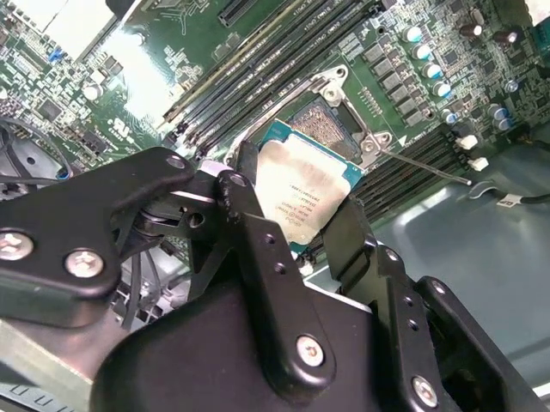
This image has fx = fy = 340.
**What's the distance from my viewpoint to point <537, 172>?**
The camera is 8.5 inches from point <537, 172>.

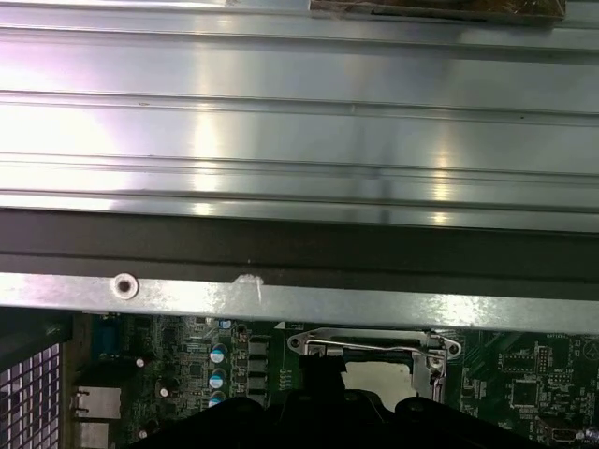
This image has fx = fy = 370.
**What's the distance from my viewpoint to point <505, 403>?**
The camera is 8.9 inches from point <505, 403>.

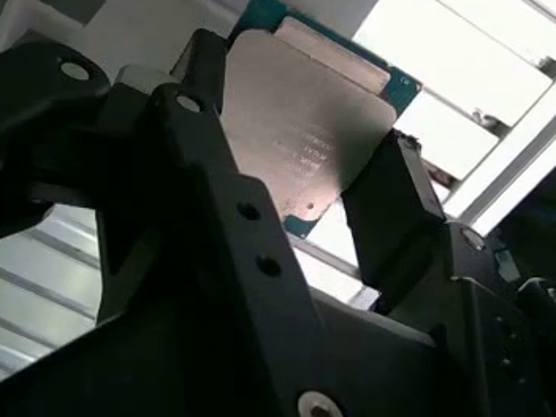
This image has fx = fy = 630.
**What's the distance from my viewpoint to point <437, 263>?**
The camera is 4.6 inches from point <437, 263>.

